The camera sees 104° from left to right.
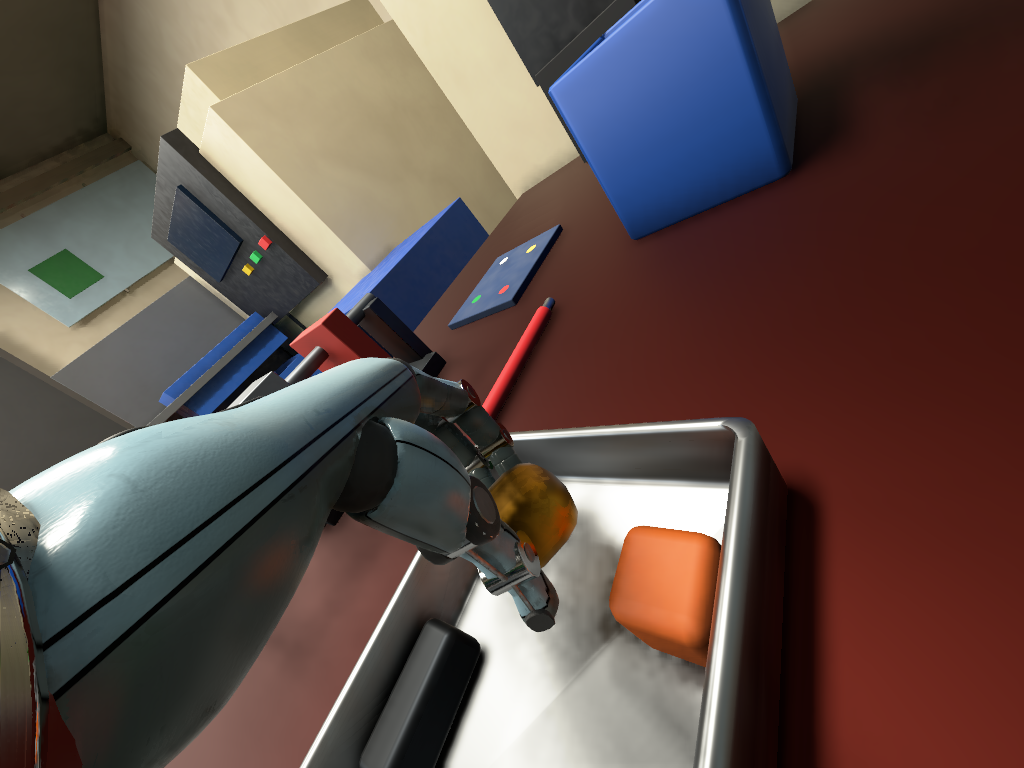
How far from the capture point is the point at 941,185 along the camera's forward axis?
245mm

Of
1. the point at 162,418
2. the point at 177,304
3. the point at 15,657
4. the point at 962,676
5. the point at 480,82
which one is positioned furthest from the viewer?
the point at 177,304

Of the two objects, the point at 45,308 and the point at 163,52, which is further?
the point at 45,308

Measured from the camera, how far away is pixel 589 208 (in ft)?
2.171

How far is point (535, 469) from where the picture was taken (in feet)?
0.638

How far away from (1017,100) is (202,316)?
11.001ft

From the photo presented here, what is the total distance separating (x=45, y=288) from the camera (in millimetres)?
5296

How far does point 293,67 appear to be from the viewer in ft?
5.359

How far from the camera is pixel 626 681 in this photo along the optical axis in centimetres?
16.7

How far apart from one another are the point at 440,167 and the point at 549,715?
235.2 centimetres

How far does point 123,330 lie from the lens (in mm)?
2352

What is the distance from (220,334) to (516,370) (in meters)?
3.015

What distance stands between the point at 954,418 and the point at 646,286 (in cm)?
25.0

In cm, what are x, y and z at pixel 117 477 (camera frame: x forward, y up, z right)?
(5.3, -1.2, -5.2)

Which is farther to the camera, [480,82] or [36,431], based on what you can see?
[36,431]

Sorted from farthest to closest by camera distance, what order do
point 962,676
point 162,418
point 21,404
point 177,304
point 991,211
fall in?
point 21,404
point 177,304
point 162,418
point 991,211
point 962,676

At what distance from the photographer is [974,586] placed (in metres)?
0.129

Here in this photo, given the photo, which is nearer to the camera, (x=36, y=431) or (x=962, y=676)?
(x=962, y=676)

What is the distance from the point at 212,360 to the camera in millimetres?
2146

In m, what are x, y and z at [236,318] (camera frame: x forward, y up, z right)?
(2.751, 0.453, -1.904)

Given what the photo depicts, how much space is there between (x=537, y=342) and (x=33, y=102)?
25.516 feet

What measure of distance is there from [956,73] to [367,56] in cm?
229.1

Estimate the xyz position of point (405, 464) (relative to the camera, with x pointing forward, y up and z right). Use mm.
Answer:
(105, -21, -28)
